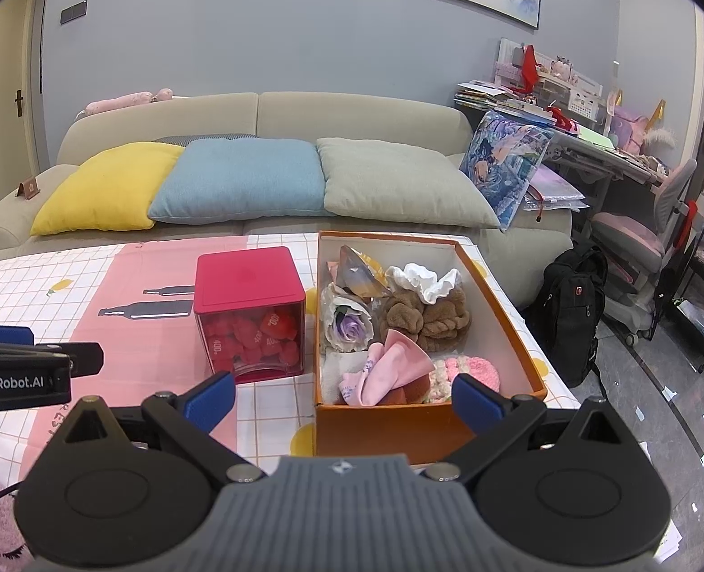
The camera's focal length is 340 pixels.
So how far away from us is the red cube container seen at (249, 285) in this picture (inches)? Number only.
14
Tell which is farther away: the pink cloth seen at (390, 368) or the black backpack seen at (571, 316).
black backpack
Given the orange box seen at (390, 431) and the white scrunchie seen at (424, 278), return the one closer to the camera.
orange box
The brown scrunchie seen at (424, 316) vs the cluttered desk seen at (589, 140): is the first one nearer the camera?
yep
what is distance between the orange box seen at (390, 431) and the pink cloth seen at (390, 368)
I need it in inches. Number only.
3
